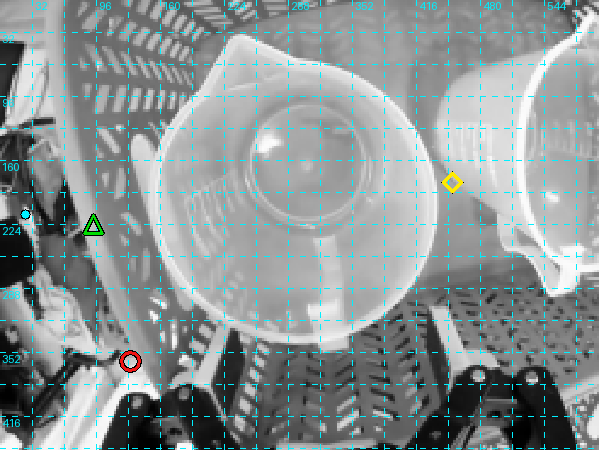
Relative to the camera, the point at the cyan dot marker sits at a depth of one thousand forty-five millimetres.
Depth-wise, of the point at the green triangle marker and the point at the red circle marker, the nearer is the point at the green triangle marker.
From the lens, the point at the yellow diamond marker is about two hundred eleven millimetres away.
